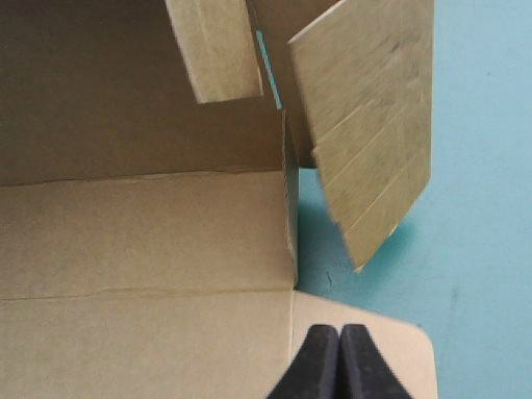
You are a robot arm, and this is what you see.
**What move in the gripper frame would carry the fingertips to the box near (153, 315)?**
13.6 cm left, 12.6 cm down and 23.5 cm forward

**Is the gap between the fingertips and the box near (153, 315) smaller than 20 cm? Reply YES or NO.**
NO

